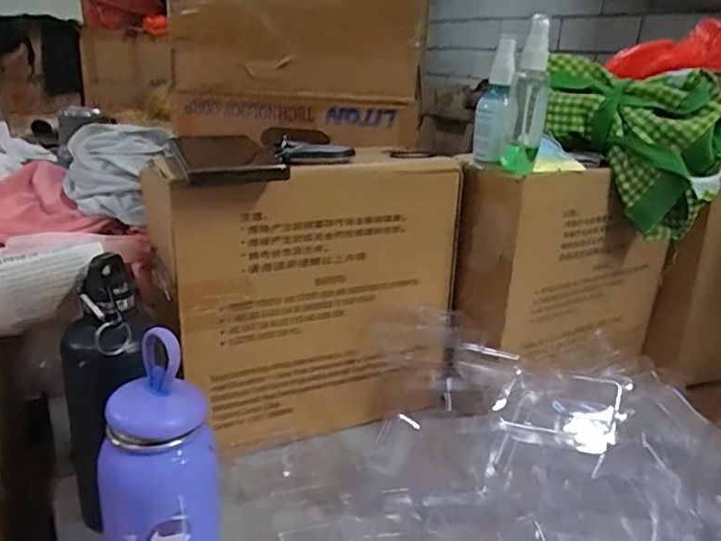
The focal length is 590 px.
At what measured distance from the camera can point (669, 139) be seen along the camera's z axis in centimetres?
57.3

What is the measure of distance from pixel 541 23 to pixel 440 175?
0.160m

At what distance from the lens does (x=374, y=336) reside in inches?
23.56

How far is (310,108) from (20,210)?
1.161ft

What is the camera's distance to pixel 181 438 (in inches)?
14.80

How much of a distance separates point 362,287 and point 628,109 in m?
0.329

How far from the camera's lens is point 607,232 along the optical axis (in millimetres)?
636

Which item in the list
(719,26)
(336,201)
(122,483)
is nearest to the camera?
(122,483)

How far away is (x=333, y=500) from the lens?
503 mm

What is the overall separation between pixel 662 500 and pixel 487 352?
0.183 metres

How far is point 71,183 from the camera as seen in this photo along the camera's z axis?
2.093ft

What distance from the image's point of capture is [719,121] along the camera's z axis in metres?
0.553

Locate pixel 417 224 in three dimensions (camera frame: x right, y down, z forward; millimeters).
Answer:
(57, -45, 580)

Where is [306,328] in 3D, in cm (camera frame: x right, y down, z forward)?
(-5.2, 5.6, 56.5)

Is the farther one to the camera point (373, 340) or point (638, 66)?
point (638, 66)

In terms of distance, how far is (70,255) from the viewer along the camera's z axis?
45.1 centimetres

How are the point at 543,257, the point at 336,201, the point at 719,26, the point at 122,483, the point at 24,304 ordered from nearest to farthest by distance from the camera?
the point at 122,483 < the point at 24,304 < the point at 336,201 < the point at 543,257 < the point at 719,26

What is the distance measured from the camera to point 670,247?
2.305 ft

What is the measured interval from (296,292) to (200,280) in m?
0.091

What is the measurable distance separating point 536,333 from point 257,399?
0.982 feet

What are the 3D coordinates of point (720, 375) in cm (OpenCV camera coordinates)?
(48.4, 14.2, 78.1)

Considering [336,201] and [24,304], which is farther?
[336,201]
